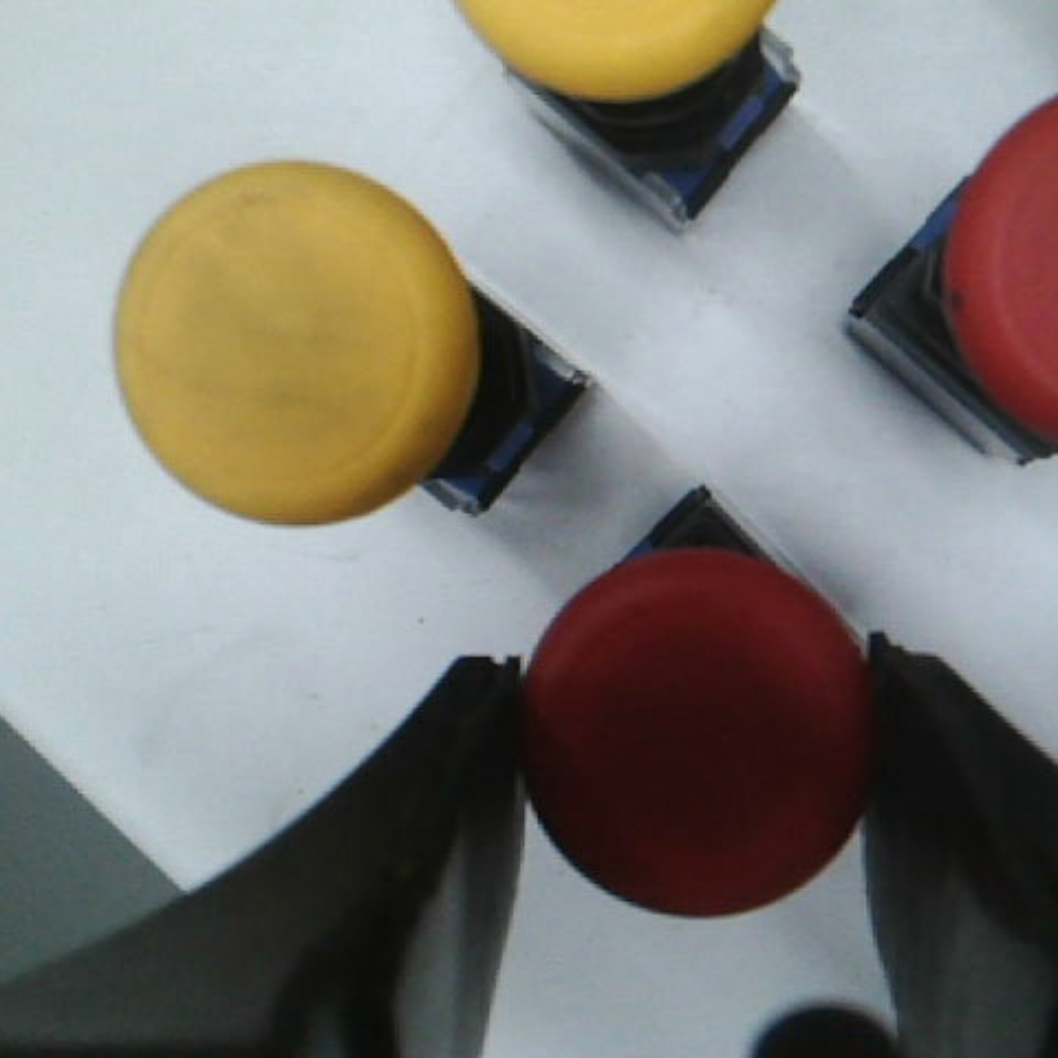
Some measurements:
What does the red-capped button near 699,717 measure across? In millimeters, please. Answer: Close to 37mm.
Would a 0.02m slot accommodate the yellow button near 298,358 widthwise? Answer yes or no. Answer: no
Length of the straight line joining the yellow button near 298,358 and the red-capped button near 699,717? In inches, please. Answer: Roughly 2in in a straight line.
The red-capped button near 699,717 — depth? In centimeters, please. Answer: Its depth is about 11cm.
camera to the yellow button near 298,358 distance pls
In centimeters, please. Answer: It's 11cm away.
